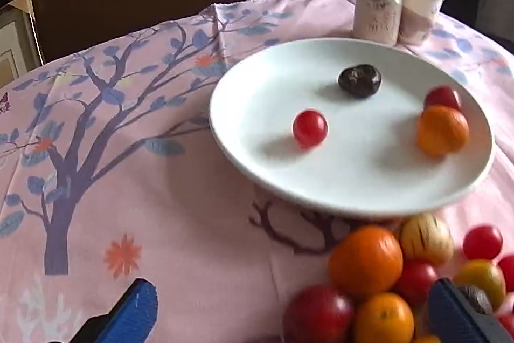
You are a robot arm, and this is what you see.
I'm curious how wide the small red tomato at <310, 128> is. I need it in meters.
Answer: ~0.031 m.
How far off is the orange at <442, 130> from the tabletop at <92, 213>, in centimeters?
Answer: ~29.6 cm.
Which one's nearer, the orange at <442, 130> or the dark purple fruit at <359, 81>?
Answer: The orange.
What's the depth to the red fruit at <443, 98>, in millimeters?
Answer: ~277 mm.
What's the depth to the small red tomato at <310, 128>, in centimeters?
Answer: ~26.3 cm.
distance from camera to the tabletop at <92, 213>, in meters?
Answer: ~0.240 m.
